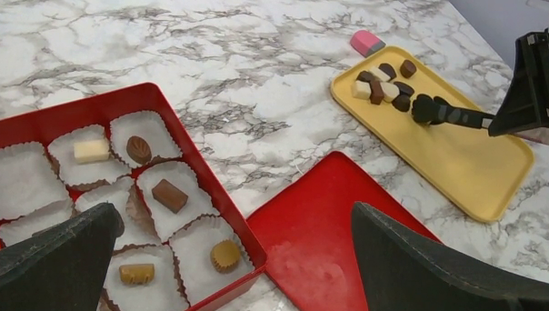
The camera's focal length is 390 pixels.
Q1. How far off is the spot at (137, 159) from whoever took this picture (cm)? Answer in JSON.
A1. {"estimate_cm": 43.5}

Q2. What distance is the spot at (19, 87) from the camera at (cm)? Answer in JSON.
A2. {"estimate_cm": 46.0}

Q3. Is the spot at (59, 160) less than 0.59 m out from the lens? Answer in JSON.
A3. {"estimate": true}

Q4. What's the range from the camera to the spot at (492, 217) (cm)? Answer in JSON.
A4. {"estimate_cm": 55.8}

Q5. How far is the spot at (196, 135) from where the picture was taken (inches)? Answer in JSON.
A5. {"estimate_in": 19.5}

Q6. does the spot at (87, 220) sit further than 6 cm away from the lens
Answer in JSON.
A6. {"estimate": true}

